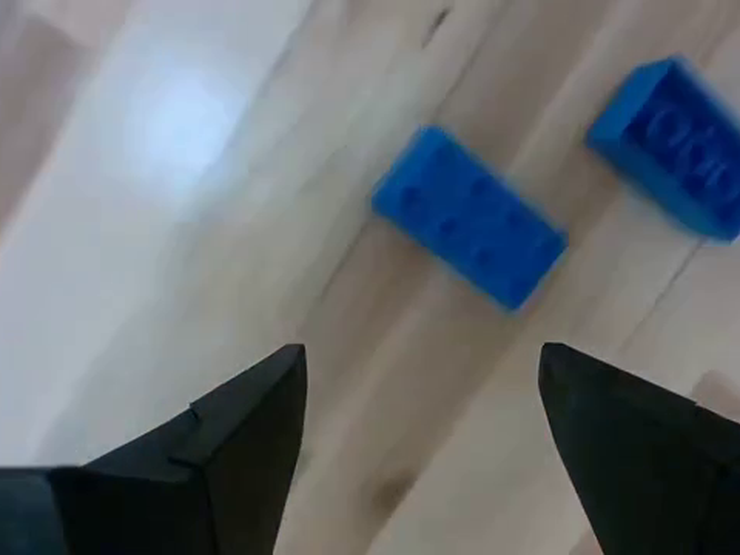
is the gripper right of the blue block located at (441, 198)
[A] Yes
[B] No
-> [B]
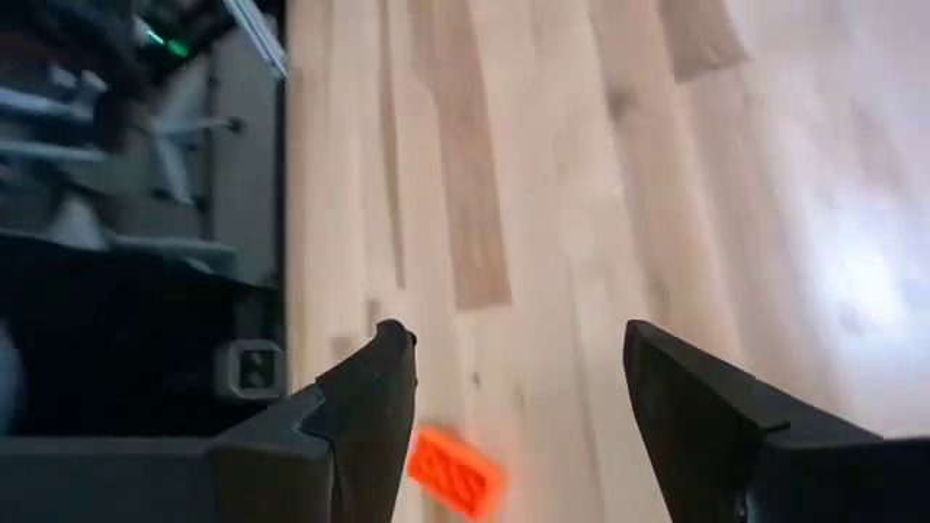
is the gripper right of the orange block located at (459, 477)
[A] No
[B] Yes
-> [B]
